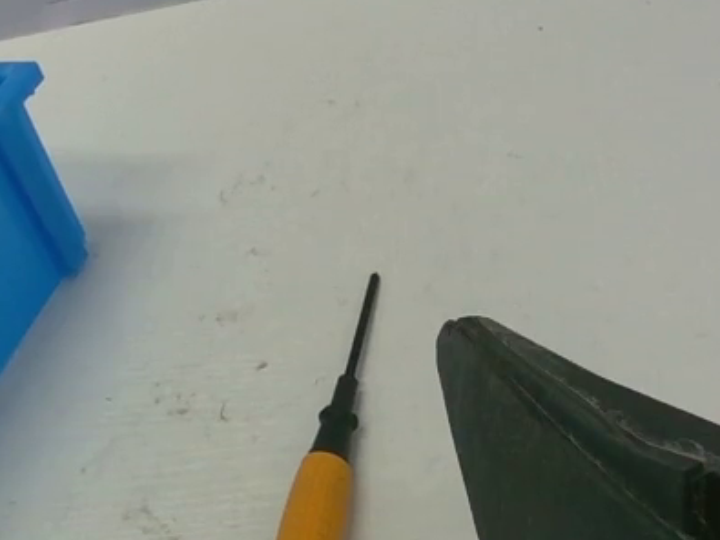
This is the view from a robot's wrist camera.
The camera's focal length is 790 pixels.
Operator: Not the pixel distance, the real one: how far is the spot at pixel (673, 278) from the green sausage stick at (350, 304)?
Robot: I'd need a view that shows the green sausage stick, and this one doesn't.
Operator: Is it the screwdriver or the spot at pixel (493, 212) that's farther from the camera?
Robot: The spot at pixel (493, 212) lies farther out.
